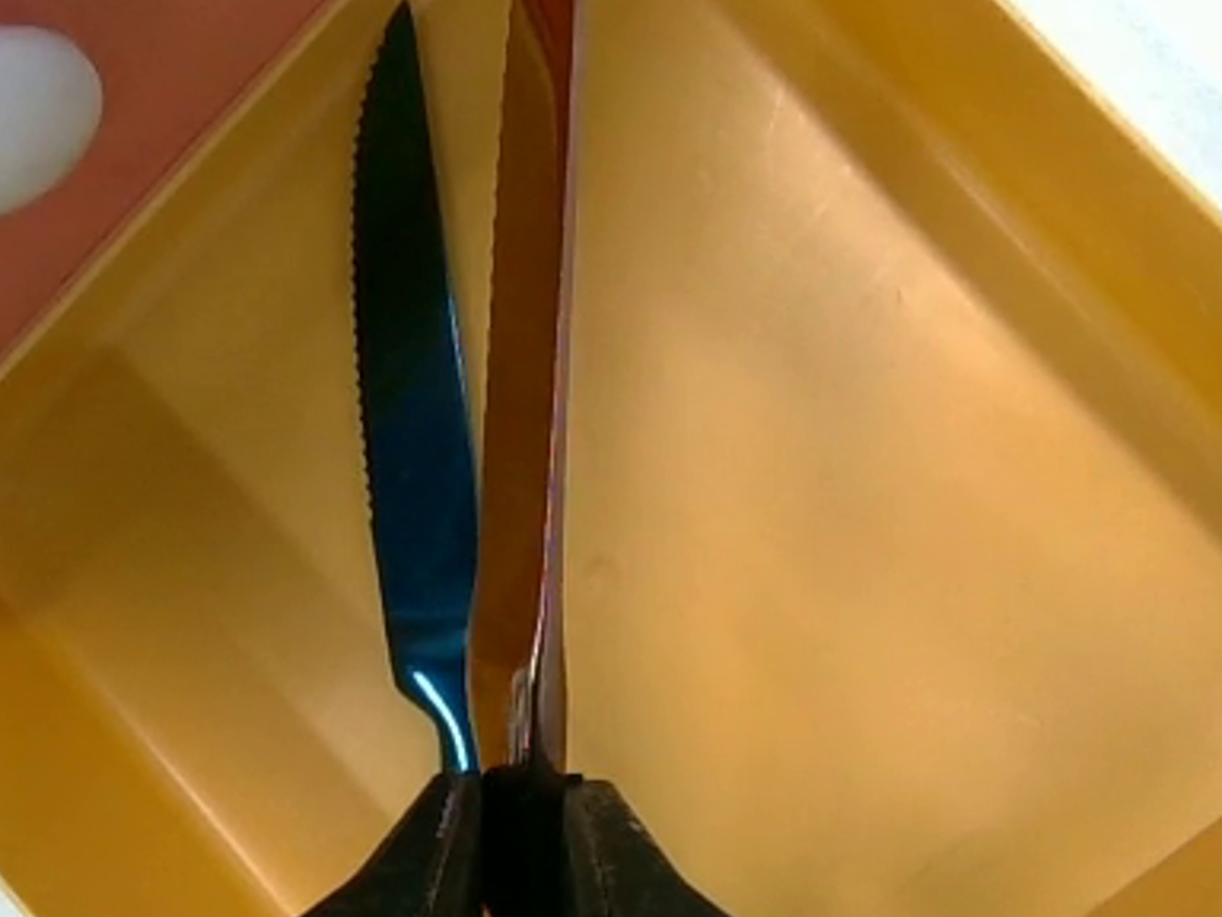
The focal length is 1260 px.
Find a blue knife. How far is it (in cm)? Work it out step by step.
Position in the image: (408, 339)
Opposite edges: (362, 393), (463, 384)
Apparent size = sqrt((463 - 362)^2 + (393 - 384)^2) = 101 px
Actual size: about 1.9 cm
Depth = focal length * actual size / apparent size = 1260 * 1.9 / 101 = 23.7 cm
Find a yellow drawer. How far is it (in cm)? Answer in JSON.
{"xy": [1051, 632], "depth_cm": 20.8}
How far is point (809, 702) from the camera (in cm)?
21.7
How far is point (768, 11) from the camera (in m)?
0.21
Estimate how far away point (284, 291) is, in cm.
23.3
